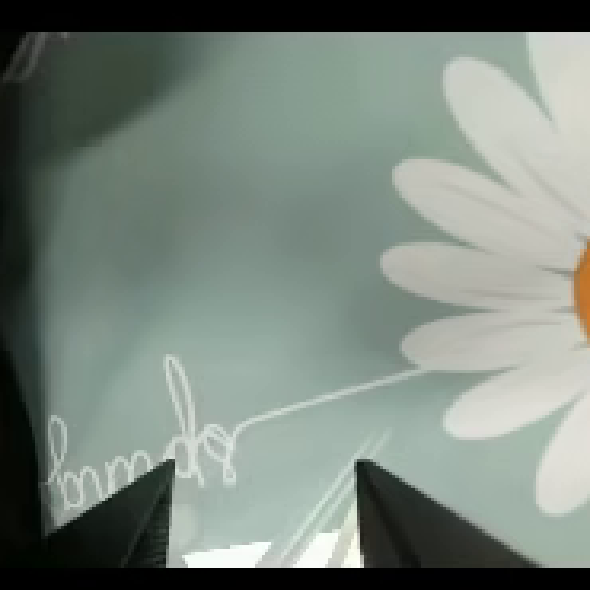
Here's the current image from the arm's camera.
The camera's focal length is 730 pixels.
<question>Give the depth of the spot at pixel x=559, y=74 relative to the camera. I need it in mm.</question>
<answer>151 millimetres</answer>
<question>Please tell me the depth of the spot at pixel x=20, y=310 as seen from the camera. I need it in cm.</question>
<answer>25.5 centimetres</answer>
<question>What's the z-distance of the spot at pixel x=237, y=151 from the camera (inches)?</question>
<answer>7.5 inches</answer>
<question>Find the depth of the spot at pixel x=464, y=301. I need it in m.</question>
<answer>0.180 metres</answer>
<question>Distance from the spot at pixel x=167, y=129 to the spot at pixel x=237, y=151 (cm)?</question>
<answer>2.2 centimetres</answer>
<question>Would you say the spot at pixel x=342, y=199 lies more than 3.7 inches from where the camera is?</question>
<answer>Yes</answer>
